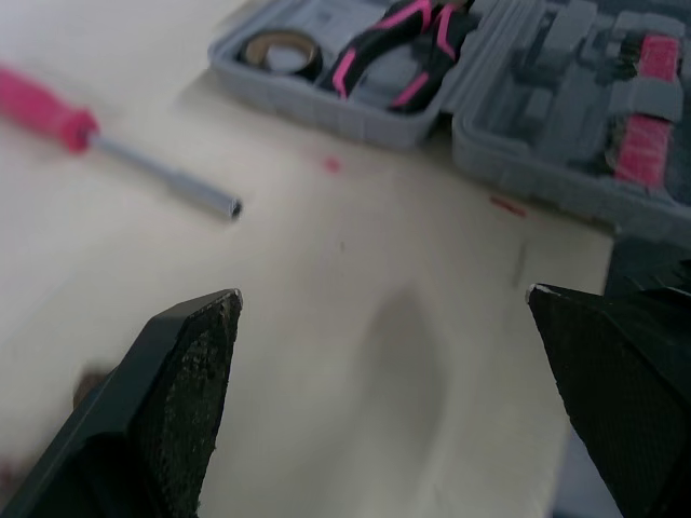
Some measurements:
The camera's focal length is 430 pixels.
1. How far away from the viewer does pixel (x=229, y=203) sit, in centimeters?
16.4 centimeters.
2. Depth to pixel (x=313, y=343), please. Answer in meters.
0.135 meters.
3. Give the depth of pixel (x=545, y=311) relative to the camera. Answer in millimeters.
97 millimeters.
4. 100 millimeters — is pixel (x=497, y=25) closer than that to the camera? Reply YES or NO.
NO.
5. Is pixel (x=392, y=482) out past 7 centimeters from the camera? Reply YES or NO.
YES.
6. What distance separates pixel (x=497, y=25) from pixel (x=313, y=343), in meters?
0.195 meters.
